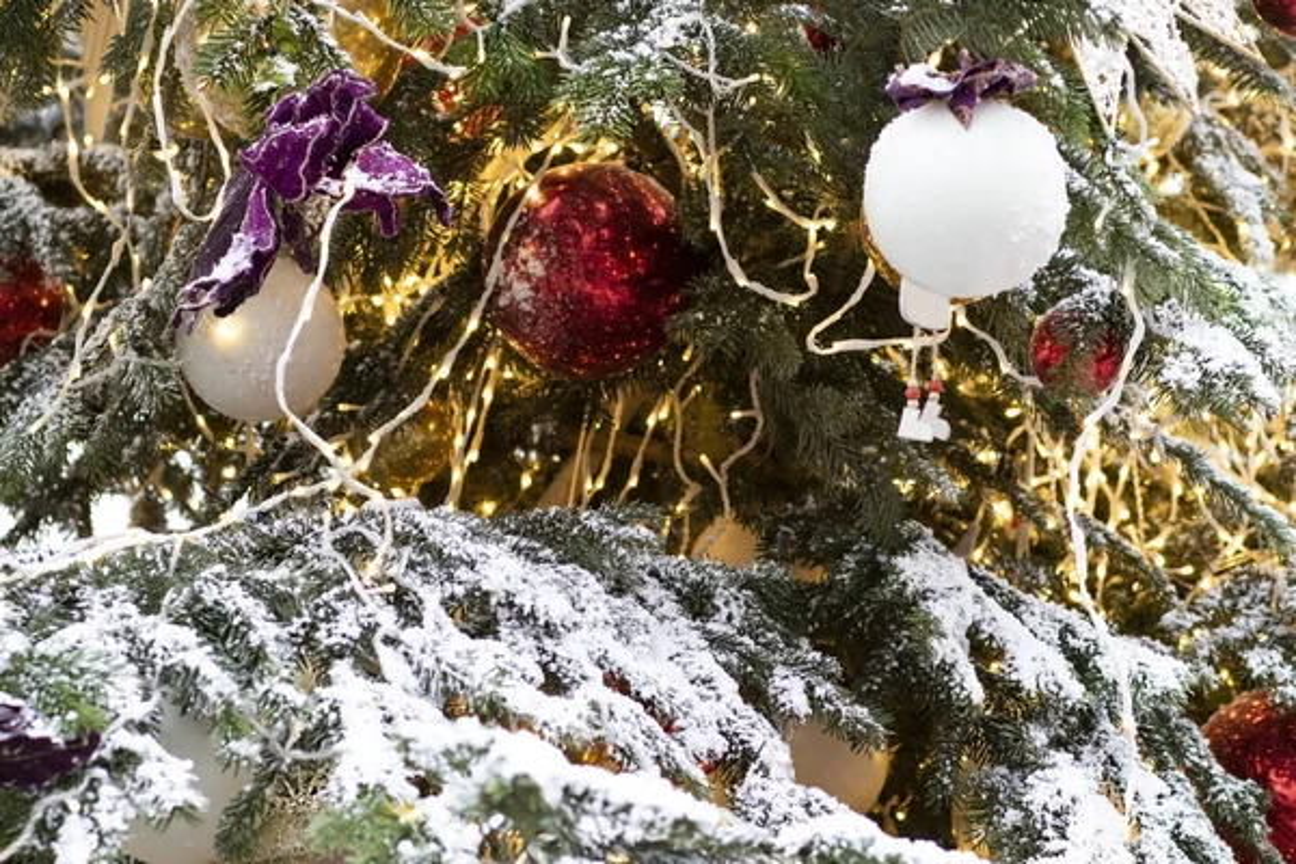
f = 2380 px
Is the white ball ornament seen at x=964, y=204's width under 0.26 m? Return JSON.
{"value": true}
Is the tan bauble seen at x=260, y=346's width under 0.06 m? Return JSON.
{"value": false}
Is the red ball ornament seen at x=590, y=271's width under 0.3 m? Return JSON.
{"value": true}
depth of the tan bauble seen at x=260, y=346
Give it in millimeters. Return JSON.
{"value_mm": 1629}
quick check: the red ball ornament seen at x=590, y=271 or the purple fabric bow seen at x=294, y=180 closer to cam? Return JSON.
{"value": "purple fabric bow"}
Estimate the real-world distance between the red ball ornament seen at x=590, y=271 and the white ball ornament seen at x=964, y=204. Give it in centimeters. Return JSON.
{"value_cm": 39.8}
